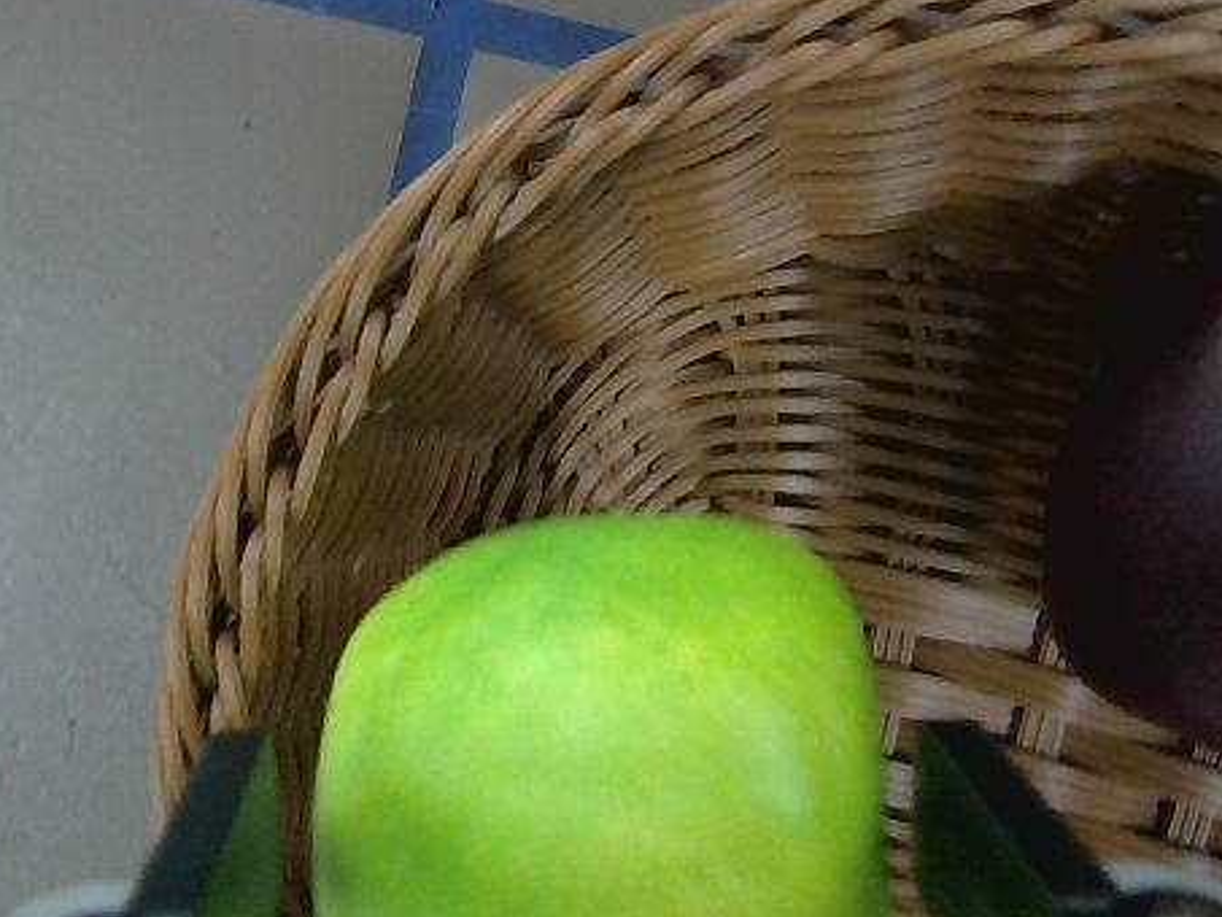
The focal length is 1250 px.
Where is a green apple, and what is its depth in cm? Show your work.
Pixel: (602, 732)
Endpoints: (322, 741), (878, 741)
Apparent span = 878 - 322 = 556 px
Real span ~ 8.0 cm
Distance = focal length * real span / apparent span = 1250 * 8.0 / 556 = 18.0 cm
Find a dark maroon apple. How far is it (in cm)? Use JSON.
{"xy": [1201, 494], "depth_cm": 18.6}
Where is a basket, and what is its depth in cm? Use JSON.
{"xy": [770, 268], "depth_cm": 23.4}
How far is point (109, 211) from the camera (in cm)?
25.3
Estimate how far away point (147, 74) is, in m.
0.251
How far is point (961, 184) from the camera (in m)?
0.213
